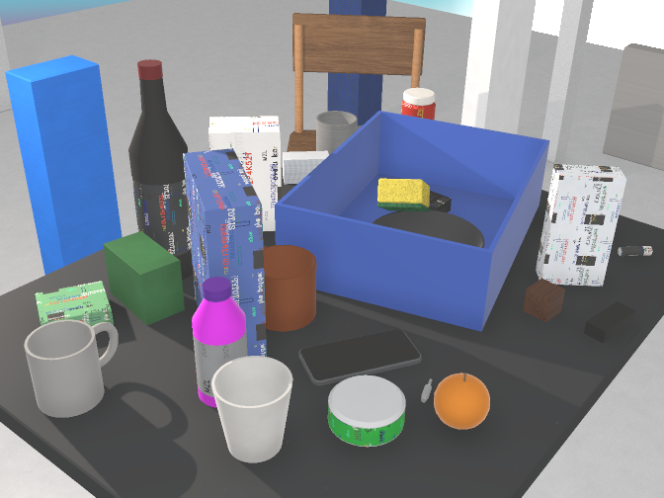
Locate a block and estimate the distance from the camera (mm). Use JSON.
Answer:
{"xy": [543, 299], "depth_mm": 1036}

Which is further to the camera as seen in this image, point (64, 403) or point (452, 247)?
point (452, 247)

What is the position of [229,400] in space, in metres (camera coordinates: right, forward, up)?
(-0.108, 0.842, -0.160)

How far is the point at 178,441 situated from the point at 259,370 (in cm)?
11.6

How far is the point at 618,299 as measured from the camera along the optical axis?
109.7cm

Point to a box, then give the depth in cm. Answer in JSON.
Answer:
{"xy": [227, 234], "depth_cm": 86.8}

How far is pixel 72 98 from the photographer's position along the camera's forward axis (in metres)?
2.227

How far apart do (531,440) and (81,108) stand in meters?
1.785

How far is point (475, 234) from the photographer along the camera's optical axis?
1156 millimetres

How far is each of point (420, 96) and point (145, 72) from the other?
0.541 metres

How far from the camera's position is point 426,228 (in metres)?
1.206

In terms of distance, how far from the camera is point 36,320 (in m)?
1.037

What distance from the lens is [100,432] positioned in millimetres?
862

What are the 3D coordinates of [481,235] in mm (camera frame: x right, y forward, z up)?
(218, 1140, 19)

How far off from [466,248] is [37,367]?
0.512 meters

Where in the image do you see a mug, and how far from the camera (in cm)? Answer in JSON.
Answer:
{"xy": [71, 373], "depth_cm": 85.6}

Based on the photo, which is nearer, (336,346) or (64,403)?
(64,403)

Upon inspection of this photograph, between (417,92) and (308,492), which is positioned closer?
(308,492)

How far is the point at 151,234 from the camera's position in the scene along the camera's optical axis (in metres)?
1.083

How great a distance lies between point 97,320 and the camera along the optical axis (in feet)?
3.331
